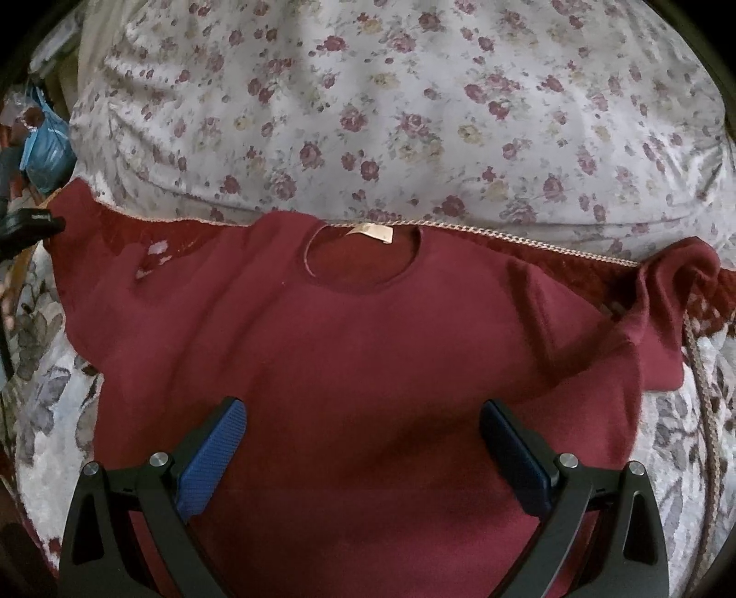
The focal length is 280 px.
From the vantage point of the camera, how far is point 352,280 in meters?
0.21

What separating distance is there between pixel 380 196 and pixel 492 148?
129mm

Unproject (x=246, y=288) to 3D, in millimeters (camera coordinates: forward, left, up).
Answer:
(190, 84, 20)

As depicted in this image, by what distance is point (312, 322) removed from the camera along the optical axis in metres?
0.18

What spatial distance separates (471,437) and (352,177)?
0.26m

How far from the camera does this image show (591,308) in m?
0.18

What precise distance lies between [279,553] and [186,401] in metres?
0.09

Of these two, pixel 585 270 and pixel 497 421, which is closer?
pixel 497 421

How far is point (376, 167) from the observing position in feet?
0.84

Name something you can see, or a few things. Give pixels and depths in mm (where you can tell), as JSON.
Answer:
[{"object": "maroon sweater", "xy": [368, 350], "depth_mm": 166}, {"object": "floral duvet", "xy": [414, 115], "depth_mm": 227}, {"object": "braided cord", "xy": [704, 414]}]

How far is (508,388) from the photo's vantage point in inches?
5.76

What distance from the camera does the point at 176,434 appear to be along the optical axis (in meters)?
0.12

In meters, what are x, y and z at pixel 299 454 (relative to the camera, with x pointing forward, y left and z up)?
(0.121, 0.030, -0.065)

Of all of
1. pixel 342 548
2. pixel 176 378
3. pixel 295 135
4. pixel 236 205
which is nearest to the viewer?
pixel 342 548

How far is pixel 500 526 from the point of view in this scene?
80 mm

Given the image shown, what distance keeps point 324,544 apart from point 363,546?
0.053 feet

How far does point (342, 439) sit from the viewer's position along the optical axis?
0.13 m

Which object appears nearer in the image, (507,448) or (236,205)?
(507,448)
